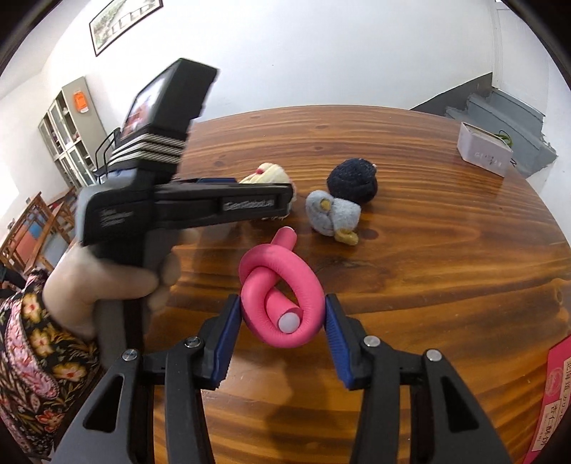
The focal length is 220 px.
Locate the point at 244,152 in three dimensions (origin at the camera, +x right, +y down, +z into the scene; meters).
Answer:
(-0.065, -0.163, 0.367)

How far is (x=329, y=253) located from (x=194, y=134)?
541 mm

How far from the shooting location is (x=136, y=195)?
0.271 ft

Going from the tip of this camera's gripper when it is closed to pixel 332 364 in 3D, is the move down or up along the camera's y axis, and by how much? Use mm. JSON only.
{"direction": "down", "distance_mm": 45}

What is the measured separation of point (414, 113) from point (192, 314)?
2.239 ft

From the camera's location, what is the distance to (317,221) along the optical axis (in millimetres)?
182

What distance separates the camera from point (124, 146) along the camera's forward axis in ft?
0.305

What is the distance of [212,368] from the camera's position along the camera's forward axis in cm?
6.6

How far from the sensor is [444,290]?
14.5 cm

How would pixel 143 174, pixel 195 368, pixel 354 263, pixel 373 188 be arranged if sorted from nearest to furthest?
pixel 195 368 → pixel 143 174 → pixel 354 263 → pixel 373 188

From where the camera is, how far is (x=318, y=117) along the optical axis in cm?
45.1

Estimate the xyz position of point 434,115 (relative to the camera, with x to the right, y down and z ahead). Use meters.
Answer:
(0.454, -0.378, 0.446)

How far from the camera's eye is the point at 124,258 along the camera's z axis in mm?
93

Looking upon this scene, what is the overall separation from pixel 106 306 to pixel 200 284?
0.098m

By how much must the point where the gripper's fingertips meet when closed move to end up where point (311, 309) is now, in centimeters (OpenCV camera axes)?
(1.4, -0.3, -2.3)

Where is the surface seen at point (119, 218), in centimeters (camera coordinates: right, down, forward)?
(-7.3, -1.1, 7.9)

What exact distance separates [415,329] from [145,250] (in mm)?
186

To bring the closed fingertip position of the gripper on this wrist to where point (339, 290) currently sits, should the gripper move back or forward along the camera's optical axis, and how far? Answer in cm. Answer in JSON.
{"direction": "forward", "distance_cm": 3.7}

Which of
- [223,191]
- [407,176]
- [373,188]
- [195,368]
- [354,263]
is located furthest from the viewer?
[407,176]

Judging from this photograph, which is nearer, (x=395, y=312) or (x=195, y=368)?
(x=195, y=368)

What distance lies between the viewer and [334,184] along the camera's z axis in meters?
0.212

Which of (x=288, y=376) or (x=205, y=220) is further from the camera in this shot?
(x=288, y=376)

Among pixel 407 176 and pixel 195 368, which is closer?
pixel 195 368

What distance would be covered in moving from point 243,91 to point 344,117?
1515mm

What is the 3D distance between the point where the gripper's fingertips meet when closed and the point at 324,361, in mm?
52

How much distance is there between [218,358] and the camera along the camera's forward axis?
0.071 metres

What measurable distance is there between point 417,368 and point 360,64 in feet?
5.964
